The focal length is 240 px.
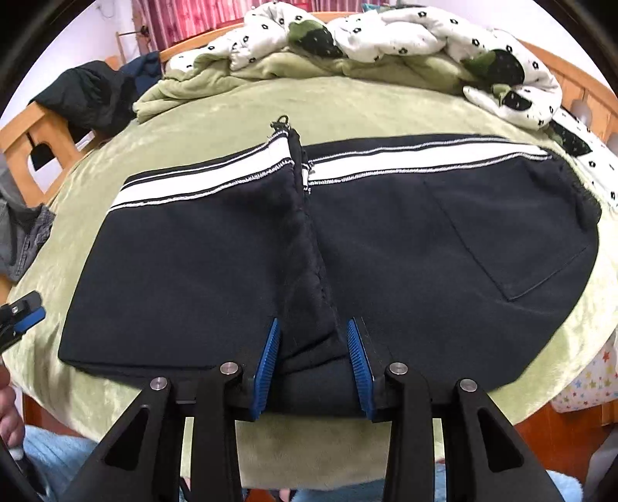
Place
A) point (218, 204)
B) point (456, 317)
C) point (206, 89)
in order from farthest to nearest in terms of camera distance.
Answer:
1. point (206, 89)
2. point (218, 204)
3. point (456, 317)

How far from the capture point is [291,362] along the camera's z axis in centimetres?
12.1

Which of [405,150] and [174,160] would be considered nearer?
[405,150]

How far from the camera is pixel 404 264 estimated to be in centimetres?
16.7

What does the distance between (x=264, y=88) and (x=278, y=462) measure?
2.470 feet

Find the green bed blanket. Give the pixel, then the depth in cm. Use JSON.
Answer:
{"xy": [348, 100], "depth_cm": 40.3}

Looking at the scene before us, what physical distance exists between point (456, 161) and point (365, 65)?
20.53 inches

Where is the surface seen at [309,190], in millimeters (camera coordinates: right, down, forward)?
(-4, -70, 221)

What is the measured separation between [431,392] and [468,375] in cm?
7.3

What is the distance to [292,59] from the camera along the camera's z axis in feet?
1.706

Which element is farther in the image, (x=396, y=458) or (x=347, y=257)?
(x=347, y=257)

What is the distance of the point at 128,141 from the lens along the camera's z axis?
49.8cm

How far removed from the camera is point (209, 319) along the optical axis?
149 millimetres

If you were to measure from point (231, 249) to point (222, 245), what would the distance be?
1.1 cm

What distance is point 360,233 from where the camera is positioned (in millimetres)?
185

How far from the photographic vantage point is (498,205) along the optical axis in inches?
7.34

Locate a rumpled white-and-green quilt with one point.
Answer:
[386,43]

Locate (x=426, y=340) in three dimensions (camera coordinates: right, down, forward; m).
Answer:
(0.071, 0.048, 0.131)

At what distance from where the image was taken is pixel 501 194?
194 millimetres
